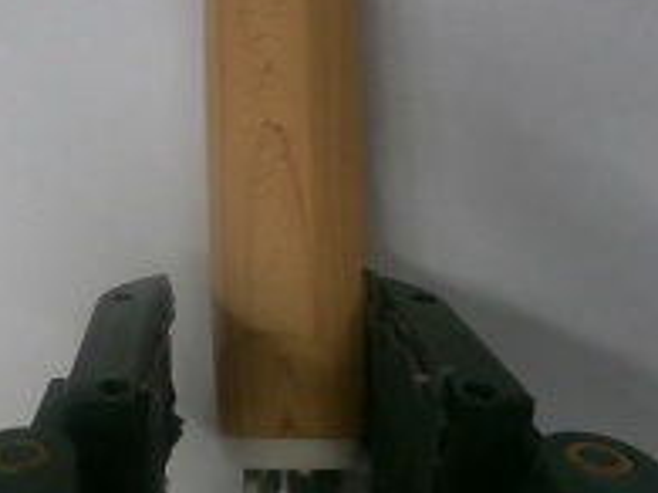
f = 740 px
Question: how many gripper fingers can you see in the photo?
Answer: there are two gripper fingers.

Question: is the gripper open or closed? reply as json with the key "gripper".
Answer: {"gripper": "open"}

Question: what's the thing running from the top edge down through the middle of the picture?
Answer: it's a smooth light-brown wooden piece that looks like a handle, with a pale band at its bottom end.

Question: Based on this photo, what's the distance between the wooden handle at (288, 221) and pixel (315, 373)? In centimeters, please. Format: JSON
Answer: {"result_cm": 1.9}

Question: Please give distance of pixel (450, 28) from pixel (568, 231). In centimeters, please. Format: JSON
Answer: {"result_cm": 3.6}

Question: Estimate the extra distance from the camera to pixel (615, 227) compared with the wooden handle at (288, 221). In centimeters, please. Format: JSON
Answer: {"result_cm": 2.5}

